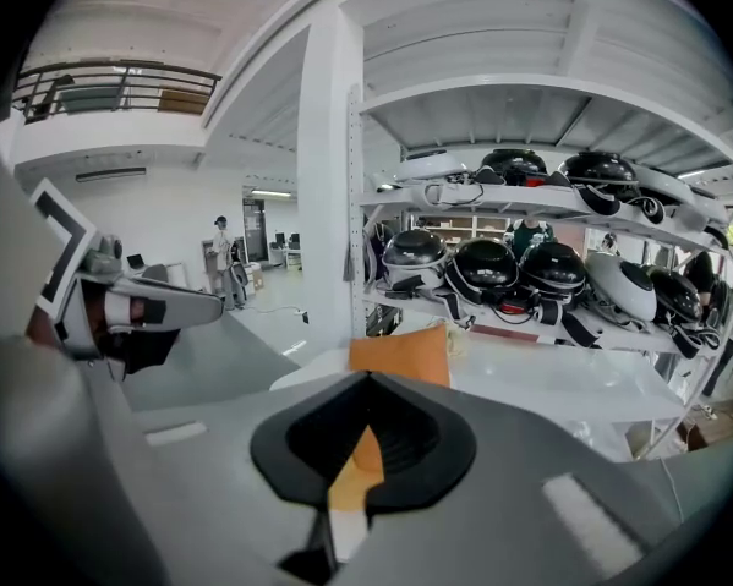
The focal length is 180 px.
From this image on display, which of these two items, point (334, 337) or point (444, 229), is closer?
point (334, 337)

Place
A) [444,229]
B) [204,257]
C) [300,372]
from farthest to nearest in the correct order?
[444,229], [204,257], [300,372]

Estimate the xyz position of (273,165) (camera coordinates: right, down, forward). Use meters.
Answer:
(-2.032, -2.732, 3.254)

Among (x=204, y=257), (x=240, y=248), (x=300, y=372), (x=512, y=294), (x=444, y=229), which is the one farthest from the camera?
(x=444, y=229)

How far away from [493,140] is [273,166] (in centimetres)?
429.8

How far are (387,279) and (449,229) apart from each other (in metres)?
4.364

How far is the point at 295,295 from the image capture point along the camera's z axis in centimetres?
376.6

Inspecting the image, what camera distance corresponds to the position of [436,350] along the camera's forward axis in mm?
550

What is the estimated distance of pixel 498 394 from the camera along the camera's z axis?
643mm

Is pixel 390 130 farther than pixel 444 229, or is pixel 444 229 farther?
pixel 444 229

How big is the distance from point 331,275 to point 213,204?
398.2 cm

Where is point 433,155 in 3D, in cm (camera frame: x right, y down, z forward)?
(25.7, -52.0, 57.7)

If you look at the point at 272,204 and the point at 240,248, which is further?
the point at 272,204

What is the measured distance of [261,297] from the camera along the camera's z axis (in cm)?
370.2

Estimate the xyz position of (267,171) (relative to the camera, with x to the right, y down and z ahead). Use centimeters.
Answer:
(-238.9, -286.9, 360.8)

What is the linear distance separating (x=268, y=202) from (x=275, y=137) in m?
3.091

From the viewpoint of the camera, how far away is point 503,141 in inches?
27.54

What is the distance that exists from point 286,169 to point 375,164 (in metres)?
2.030

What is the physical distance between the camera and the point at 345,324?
0.921 m

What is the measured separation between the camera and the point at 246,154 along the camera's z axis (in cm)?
251.7

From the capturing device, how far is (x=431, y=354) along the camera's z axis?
548mm

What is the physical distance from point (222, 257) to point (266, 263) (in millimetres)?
2421

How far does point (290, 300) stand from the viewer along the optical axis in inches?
137.86
